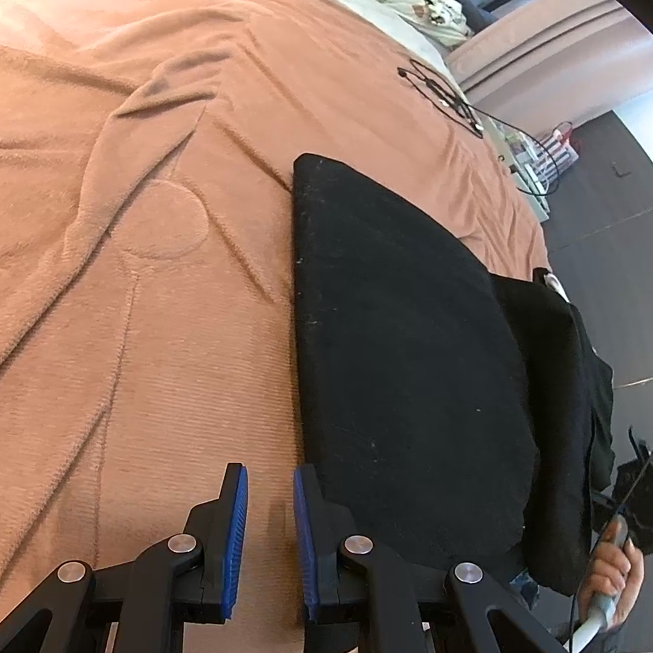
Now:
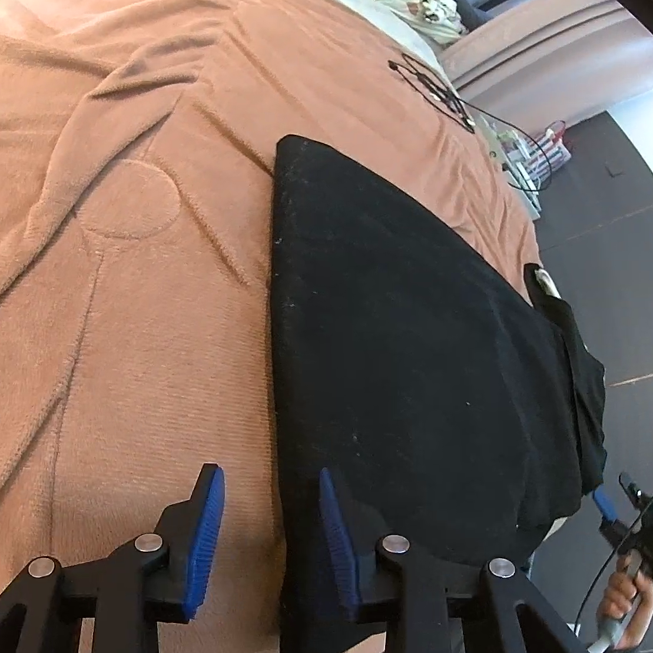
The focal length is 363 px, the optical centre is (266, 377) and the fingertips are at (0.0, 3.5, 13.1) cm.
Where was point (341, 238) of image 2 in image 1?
[357, 255]
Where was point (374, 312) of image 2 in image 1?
[389, 327]
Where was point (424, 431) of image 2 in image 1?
[438, 440]
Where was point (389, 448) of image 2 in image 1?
[406, 455]
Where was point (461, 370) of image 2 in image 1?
[470, 381]
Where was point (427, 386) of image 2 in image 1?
[439, 397]
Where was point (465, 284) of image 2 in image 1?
[474, 295]
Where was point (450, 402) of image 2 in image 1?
[461, 412]
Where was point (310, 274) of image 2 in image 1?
[329, 291]
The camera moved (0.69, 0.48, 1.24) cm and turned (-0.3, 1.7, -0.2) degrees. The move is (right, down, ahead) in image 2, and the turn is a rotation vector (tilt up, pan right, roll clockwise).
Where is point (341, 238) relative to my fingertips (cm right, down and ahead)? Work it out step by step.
Match in image 1: (357, 255)
Lens distortion: too large to triangulate
Estimated depth ≈ 18.6 cm
Right of the camera ≈ 4.1 cm
Down from the camera ≈ -7.6 cm
Offset = (right, down, depth) − fingertips = (4.1, -7.6, 18.6) − (0.0, 3.5, 13.1) = (4.1, -11.1, 5.5) cm
Between the fingers? no
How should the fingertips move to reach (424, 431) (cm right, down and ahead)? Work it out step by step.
Match in image 1: (438, 440)
Lens distortion: too large to triangulate
Estimated depth ≈ 18.3 cm
Right of the camera ≈ 8.6 cm
Down from the camera ≈ 3.0 cm
Offset = (right, down, depth) − fingertips = (8.6, 3.0, 18.3) − (0.0, 3.5, 13.1) = (8.6, -0.5, 5.2) cm
Between the fingers? no
